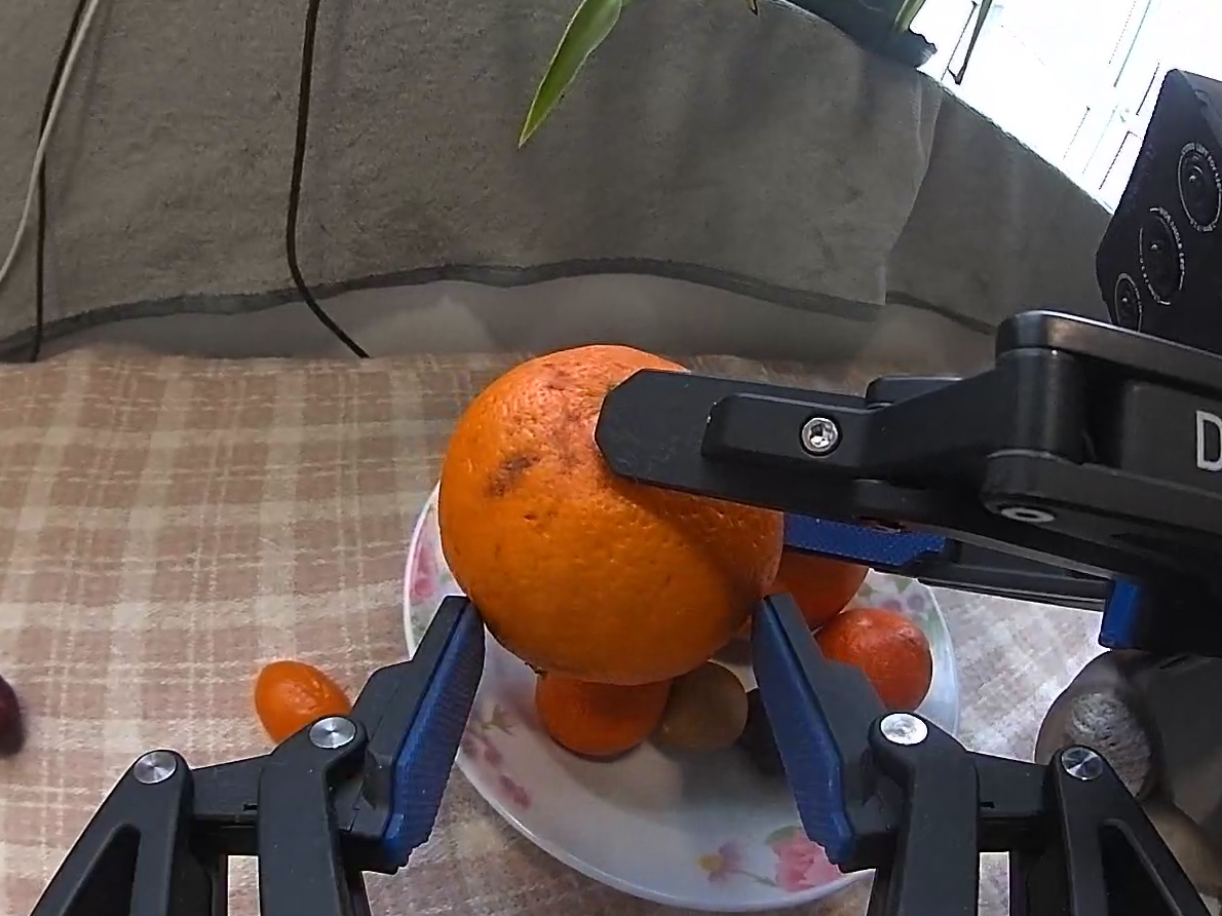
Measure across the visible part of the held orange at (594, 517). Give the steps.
Actual span: about 6.7 cm
Edge pixels: (499, 377), (696, 669)
Span in the image = sqrt((696 - 499)^2 + (669 - 377)^2) = 352 px
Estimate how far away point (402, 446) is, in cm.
23.2
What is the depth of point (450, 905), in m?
0.12
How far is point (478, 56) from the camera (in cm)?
20.9
